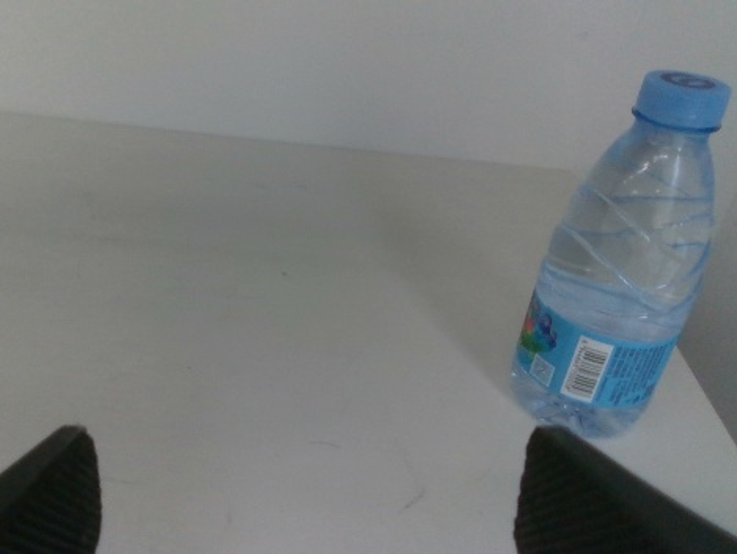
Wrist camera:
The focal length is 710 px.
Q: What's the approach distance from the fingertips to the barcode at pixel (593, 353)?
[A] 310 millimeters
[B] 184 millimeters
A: B
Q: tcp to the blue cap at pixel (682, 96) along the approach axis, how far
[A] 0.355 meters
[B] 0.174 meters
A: B
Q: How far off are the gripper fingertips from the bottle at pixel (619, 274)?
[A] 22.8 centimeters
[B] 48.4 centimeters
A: A
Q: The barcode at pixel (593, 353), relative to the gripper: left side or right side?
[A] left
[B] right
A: B
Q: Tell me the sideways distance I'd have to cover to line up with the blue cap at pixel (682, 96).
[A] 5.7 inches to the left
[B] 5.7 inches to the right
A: B
